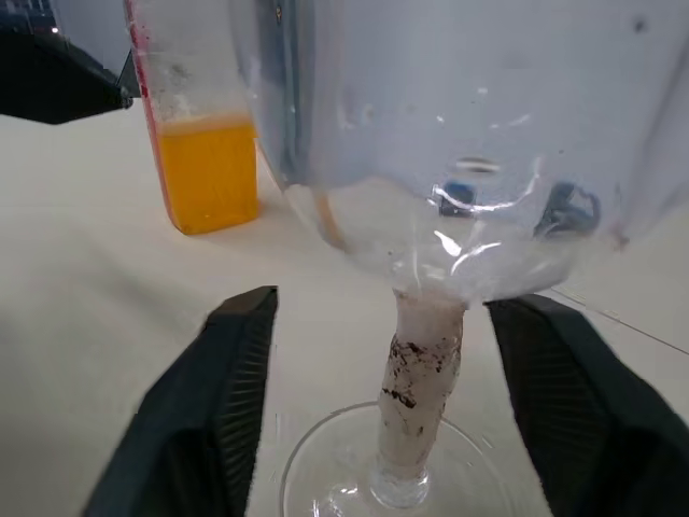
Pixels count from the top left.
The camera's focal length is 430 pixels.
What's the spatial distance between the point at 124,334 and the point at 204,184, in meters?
Approximately 0.105 m

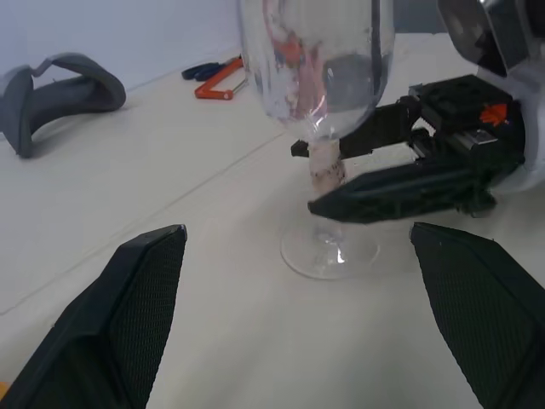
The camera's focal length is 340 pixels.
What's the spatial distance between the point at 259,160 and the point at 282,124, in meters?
Approximately 0.182 m

